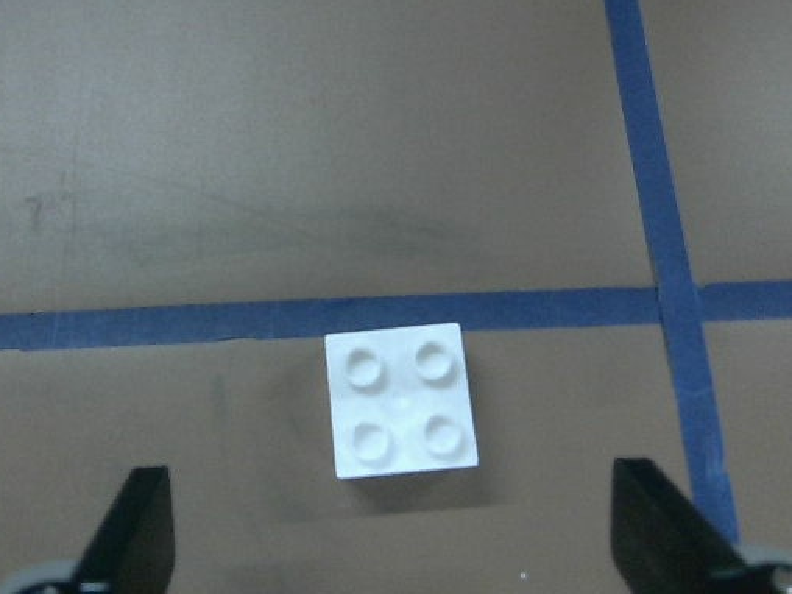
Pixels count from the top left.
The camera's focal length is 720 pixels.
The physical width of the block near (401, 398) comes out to 3.2 centimeters.
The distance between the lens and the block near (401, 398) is 16.5 centimeters.
